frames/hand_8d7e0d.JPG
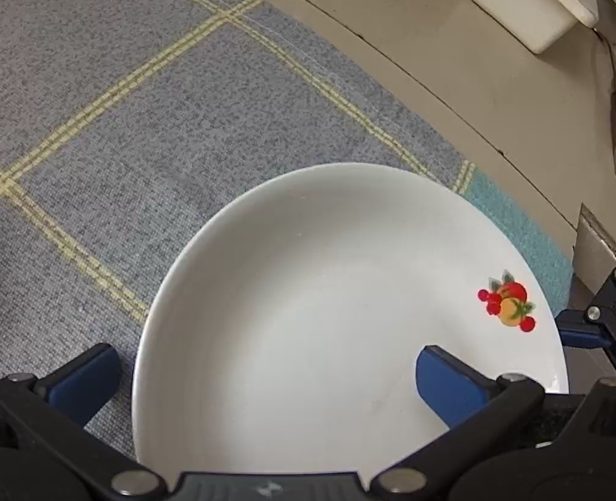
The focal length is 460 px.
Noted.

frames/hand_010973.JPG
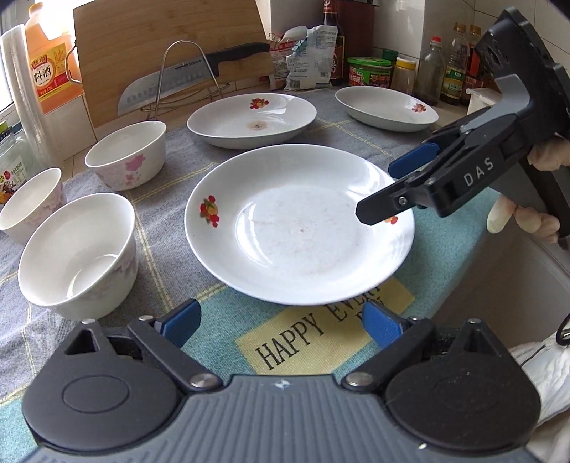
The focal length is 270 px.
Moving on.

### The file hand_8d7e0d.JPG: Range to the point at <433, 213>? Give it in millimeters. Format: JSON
{"result_mm": 185}

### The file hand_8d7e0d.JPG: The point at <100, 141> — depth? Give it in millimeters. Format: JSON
{"result_mm": 168}

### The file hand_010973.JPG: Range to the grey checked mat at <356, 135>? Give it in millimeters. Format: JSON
{"result_mm": 348}

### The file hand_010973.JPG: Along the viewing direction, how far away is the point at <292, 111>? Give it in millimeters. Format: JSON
{"result_mm": 368}

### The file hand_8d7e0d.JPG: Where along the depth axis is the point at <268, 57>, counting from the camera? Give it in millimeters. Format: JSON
{"result_mm": 217}

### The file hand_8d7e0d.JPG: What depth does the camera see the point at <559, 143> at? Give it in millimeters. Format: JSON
{"result_mm": 305}

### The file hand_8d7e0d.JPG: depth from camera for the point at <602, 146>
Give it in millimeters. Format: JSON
{"result_mm": 339}

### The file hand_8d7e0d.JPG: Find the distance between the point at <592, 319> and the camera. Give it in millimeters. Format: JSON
{"result_mm": 184}

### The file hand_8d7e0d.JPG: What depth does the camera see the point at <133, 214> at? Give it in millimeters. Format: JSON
{"result_mm": 164}

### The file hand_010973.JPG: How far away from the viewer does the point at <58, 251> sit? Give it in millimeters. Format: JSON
{"result_mm": 163}

